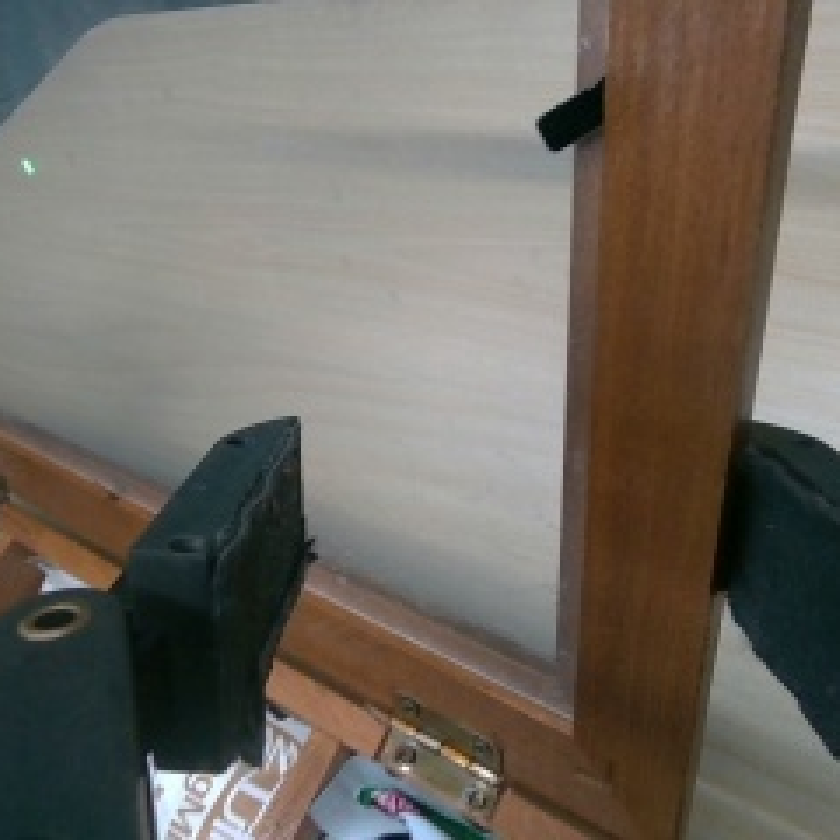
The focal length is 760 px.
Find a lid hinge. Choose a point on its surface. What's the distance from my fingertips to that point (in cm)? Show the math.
Where the fingertips would meet: pixel (503, 463), depth ≈ 11.2 cm
Lid hinge: pixel (435, 754), depth ≈ 14.0 cm
Ahead = object depth - fingertip depth = 14.0 - 11.2 = 2.8 cm
Right of the fingertips ≈ -1.0 cm
Down from the fingertips ≈ 5.5 cm
Straight-line distance = √(ahead² + right² + down²) = √(2.8² + (-1.0)² + 5.5²) = 6.3 cm
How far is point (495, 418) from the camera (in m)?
0.237
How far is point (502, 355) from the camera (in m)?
0.248
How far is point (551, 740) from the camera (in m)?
0.133
